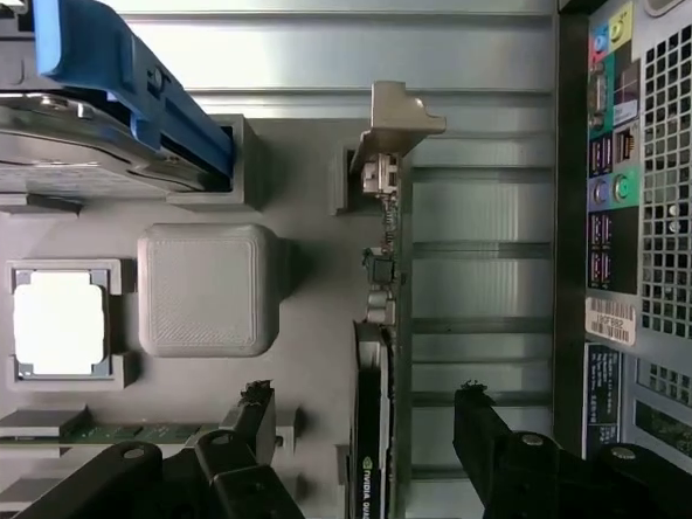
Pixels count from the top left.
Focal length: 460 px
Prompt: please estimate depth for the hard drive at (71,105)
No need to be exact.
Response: 90 millimetres

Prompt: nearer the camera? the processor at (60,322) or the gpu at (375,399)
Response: the gpu

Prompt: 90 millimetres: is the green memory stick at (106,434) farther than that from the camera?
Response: yep

